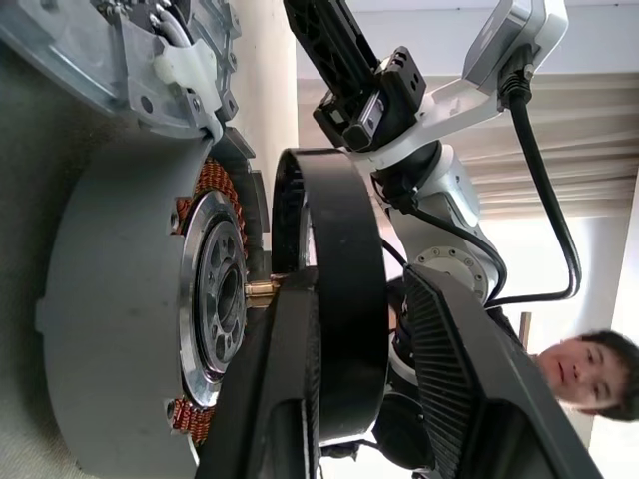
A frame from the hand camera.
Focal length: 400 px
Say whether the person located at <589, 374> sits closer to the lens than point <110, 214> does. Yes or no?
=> no
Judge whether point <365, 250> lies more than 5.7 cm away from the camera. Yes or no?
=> yes
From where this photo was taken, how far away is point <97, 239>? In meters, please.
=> 0.087 m
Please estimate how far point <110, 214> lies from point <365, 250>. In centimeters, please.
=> 5.8 cm
